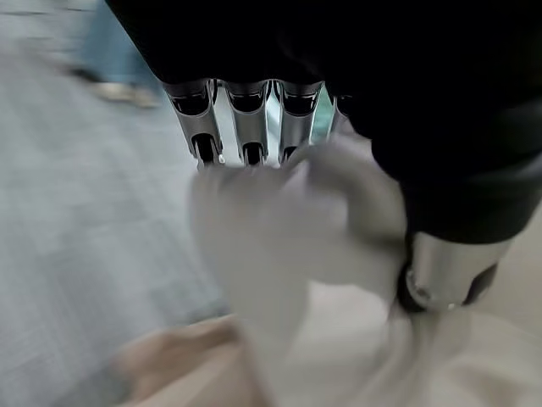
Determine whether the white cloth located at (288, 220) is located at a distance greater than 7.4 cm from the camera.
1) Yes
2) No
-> 1
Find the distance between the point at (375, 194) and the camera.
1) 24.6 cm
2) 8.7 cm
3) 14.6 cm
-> 2
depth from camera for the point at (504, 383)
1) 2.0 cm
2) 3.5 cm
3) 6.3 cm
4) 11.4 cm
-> 4
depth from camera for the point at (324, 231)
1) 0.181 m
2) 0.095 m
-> 2
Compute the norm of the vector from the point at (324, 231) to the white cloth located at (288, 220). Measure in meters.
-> 0.015 m
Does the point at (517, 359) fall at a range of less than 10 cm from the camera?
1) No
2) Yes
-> 1
